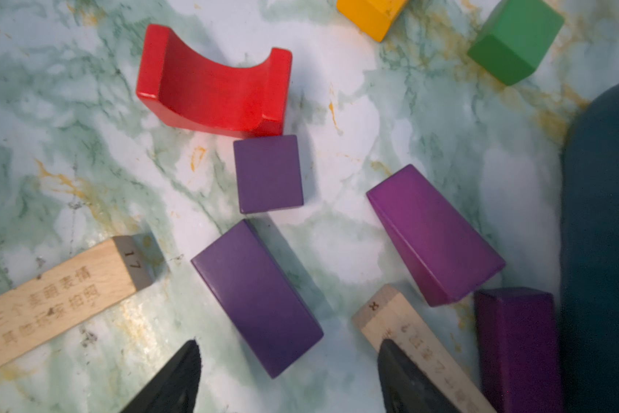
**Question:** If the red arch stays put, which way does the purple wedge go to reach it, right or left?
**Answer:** left

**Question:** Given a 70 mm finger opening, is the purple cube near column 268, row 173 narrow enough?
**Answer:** yes

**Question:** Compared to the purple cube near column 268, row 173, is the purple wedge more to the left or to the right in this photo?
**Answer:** right

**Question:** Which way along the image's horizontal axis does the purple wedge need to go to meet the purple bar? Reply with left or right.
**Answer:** left

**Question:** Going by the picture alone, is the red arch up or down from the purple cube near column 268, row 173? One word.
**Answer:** up

